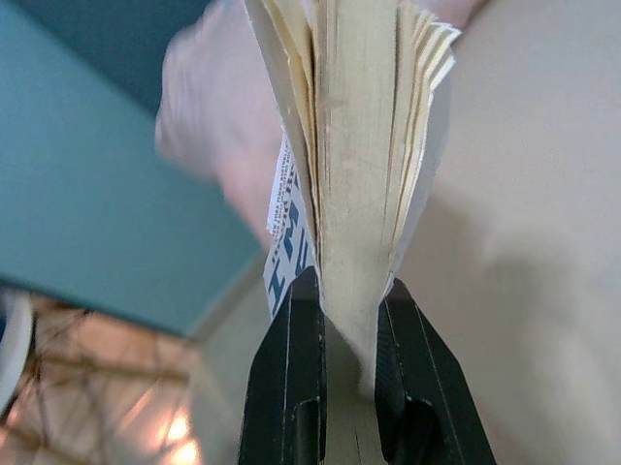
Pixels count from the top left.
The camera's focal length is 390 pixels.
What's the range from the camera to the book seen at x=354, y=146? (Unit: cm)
Around 7.6 cm.
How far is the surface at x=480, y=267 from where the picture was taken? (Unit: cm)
Around 30.3 cm.
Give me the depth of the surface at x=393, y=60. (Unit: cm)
Around 7.5 cm.
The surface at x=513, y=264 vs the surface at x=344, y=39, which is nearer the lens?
The surface at x=344, y=39.
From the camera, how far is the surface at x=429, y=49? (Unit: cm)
Around 7.6 cm.
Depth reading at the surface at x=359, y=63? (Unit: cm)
Around 7.5 cm.
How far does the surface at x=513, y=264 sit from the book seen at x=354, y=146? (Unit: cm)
Around 25.9 cm.
